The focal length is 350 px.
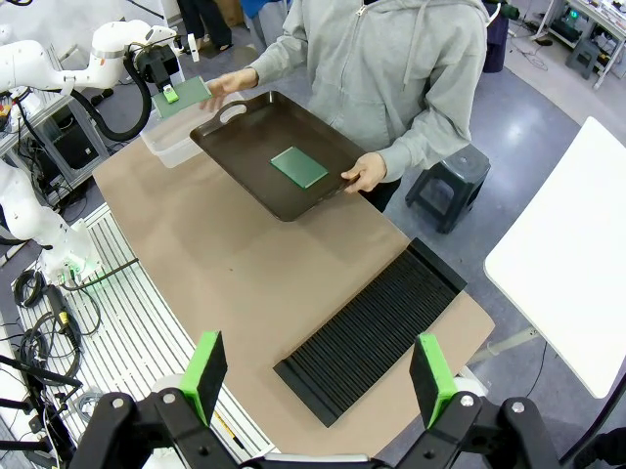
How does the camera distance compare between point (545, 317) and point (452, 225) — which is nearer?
point (545, 317)

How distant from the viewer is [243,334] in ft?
2.63

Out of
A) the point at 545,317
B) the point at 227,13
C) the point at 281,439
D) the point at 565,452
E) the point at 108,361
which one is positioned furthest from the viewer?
the point at 227,13

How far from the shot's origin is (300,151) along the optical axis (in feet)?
2.77

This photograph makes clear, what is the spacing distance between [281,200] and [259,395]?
17.36 inches

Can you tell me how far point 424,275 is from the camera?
84.5 centimetres

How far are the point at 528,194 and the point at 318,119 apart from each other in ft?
6.19

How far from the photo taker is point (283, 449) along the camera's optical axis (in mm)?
683

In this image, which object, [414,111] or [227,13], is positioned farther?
[227,13]

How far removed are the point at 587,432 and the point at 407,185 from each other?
1862mm

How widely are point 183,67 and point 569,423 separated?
12.286 feet

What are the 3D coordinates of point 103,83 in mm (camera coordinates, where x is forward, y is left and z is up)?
(716, 533, 404)

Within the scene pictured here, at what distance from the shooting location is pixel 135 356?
896 mm

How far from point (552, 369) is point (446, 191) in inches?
46.57

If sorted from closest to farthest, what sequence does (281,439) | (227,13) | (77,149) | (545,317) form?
(281,439) → (545,317) → (77,149) → (227,13)

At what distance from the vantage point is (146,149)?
1.06m

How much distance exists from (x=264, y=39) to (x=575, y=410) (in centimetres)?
320.5

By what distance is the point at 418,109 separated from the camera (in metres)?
0.81

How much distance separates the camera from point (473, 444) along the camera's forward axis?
0.299 ft

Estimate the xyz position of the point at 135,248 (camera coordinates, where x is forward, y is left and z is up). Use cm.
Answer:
(90.0, 49.7, -1.8)

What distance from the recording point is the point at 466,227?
1946 millimetres

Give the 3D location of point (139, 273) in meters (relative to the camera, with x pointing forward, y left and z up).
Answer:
(1.008, 0.544, -0.097)

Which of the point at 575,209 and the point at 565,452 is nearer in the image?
the point at 575,209
